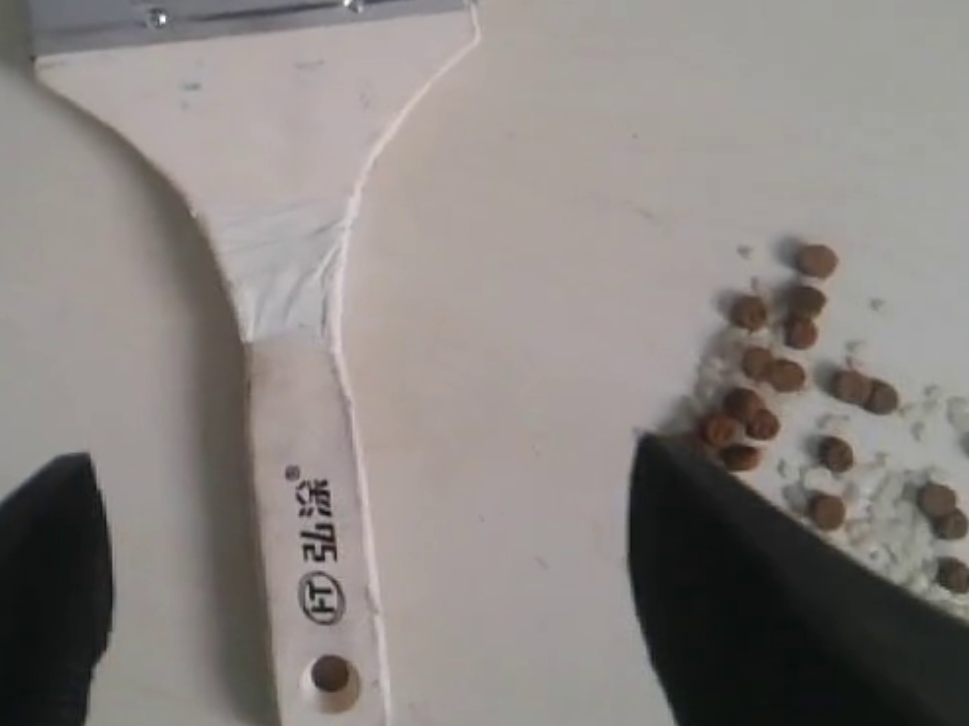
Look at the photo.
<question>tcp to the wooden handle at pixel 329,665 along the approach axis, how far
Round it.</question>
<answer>About 7 cm.</answer>
